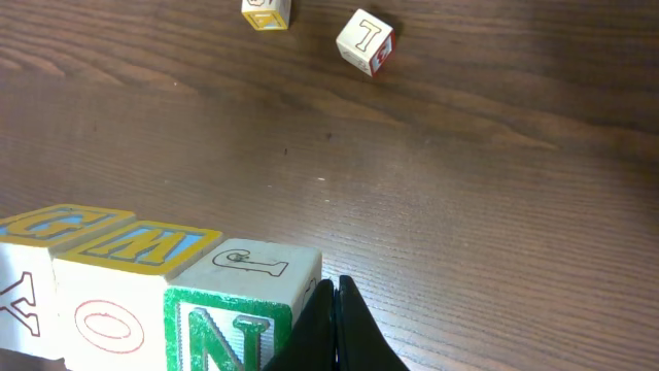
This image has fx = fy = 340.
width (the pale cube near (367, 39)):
38 mm
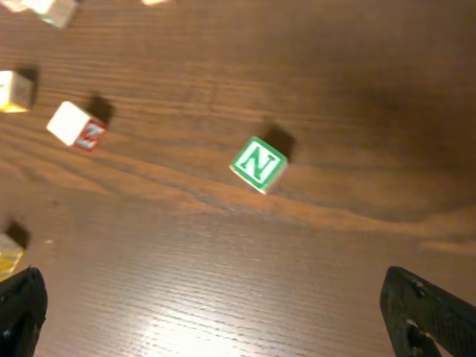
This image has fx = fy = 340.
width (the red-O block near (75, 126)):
42 mm
